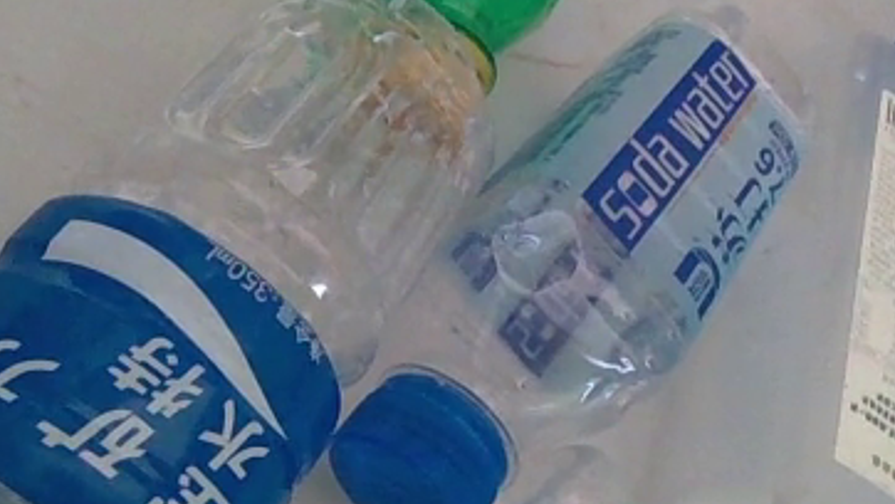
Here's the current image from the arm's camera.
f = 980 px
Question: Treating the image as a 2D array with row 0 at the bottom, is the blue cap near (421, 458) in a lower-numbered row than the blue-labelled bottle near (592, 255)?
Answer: Yes

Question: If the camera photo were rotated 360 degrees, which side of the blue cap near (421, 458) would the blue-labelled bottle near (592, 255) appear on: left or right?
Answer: Right

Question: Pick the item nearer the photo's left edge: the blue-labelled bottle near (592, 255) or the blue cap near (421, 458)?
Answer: The blue cap

